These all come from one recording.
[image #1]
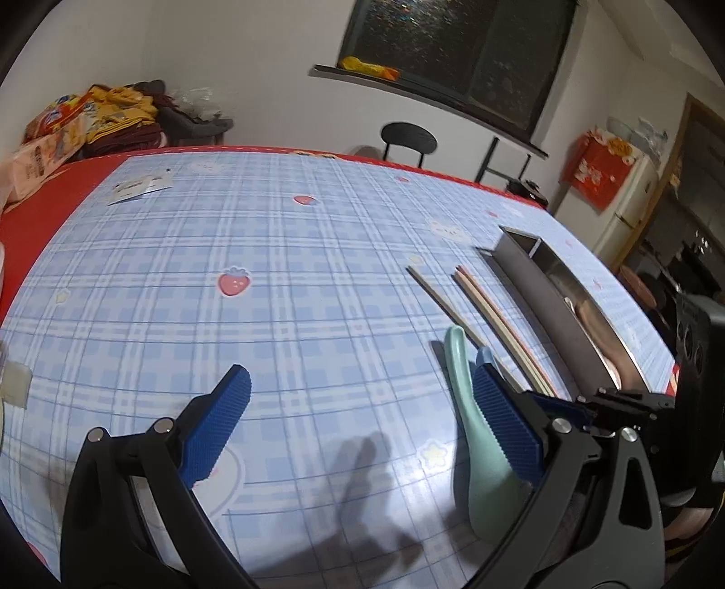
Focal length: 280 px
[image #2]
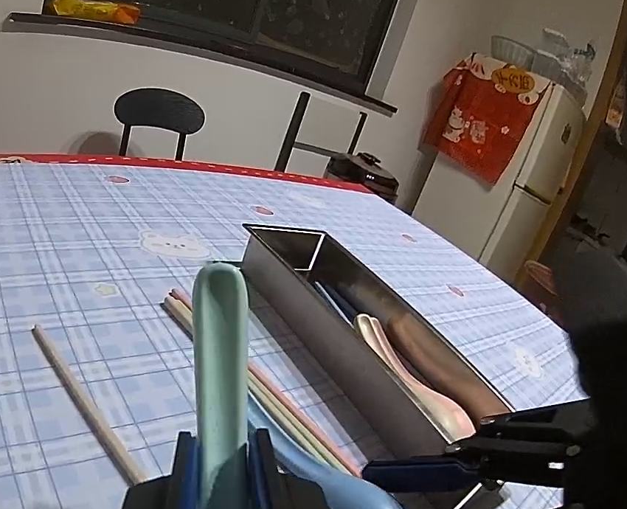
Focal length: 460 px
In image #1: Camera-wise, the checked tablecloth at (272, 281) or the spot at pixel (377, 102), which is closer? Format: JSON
{"estimate": "checked tablecloth at (272, 281)"}

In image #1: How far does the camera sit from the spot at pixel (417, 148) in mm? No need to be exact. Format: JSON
{"estimate_mm": 1062}

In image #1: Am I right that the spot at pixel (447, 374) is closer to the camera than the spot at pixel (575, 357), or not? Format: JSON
{"estimate": true}

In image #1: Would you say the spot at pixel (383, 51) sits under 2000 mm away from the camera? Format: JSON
{"estimate": true}

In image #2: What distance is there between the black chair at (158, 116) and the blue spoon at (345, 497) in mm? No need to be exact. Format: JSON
{"estimate_mm": 1158}

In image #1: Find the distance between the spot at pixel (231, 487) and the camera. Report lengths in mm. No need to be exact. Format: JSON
{"estimate_mm": 97}

